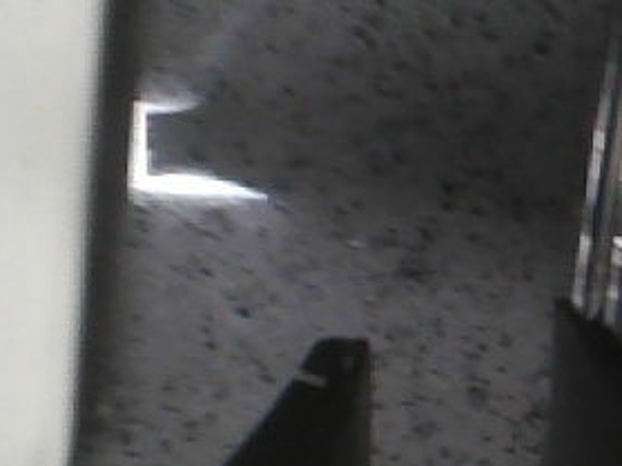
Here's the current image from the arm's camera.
what depth is the spot at pixel <484, 63> at
The spot at pixel <484, 63> is at a depth of 7.3in.

How far into the scene is the spot at pixel <397, 331>, counting from the camera?
Seen from the camera, the spot at pixel <397, 331> lies at a depth of 7.9in.

How far is the spot at pixel <83, 286> from where the picture was taken?
The distance from the camera to the spot at pixel <83, 286> is 7.7in.

What's the camera's distance to the spot at pixel <446, 259>?
Judging by eye, the spot at pixel <446, 259> is 7.7in from the camera.

Estimate how far from the lens the spot at pixel <464, 226> is.
The spot at pixel <464, 226> is at a depth of 7.6in.

